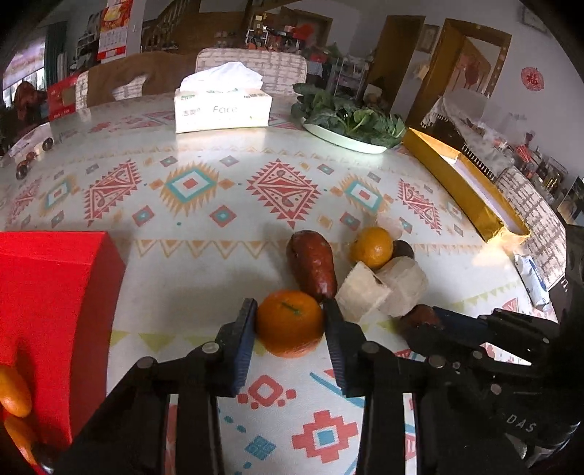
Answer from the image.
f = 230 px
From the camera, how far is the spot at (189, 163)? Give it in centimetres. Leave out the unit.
21.4
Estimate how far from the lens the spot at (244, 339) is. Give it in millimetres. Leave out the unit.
88
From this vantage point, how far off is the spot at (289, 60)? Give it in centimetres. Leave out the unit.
60.8
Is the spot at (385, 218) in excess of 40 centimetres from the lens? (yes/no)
No
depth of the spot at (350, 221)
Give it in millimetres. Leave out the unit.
203
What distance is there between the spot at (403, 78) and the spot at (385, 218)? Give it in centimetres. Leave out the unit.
323.0
